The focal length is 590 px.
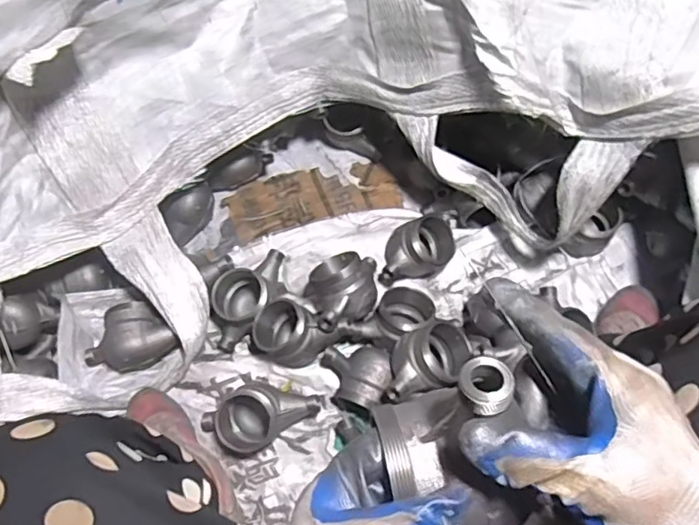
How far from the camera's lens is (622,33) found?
0.72 metres

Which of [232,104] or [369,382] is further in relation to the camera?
[232,104]

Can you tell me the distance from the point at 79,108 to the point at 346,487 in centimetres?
67.5

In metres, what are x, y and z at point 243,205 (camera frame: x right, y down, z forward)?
(-0.179, -0.096, 0.998)

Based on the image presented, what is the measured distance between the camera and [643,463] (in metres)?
0.25

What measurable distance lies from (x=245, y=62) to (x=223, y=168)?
0.19 m

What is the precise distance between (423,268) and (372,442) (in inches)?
22.68

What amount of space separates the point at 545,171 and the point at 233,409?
0.58 meters

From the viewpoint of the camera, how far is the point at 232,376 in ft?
2.77

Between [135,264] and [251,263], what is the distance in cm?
17.2

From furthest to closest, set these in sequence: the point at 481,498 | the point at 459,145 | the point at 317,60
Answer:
the point at 459,145 → the point at 317,60 → the point at 481,498

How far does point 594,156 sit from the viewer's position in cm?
76.3

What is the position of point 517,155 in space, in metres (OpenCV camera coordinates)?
(0.250, -0.160, 0.884)

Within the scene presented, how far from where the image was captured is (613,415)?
0.27 m

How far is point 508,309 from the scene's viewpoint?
0.31 metres

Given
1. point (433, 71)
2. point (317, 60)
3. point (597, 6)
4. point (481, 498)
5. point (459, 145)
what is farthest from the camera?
point (459, 145)

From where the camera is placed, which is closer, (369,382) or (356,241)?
(369,382)

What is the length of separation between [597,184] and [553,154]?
4.81 inches

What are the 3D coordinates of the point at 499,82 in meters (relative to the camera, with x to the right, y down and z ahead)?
(0.181, -0.216, 0.712)

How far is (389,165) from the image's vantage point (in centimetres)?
104.7

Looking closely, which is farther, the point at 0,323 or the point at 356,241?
the point at 356,241

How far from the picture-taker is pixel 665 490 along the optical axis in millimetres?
248

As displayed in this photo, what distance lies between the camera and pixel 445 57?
784 mm
